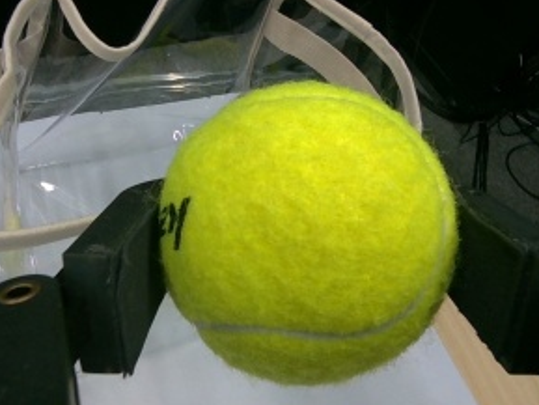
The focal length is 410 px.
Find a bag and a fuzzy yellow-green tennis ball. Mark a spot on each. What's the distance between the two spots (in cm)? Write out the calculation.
Bag: pixel (116, 112), depth ≈ 44.8 cm
Fuzzy yellow-green tennis ball: pixel (308, 241), depth ≈ 7.0 cm
Gap in the image plane ≈ 19.4 cm
Depth gap = 44.8 - 7.0 = 37.8 cm
Total distance = √(gap in the image plane² + depth gap²) = √(19.4² + 37.8²) = 42.5 cm
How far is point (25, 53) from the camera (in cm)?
25.7
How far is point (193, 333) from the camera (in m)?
0.338
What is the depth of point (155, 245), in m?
0.085
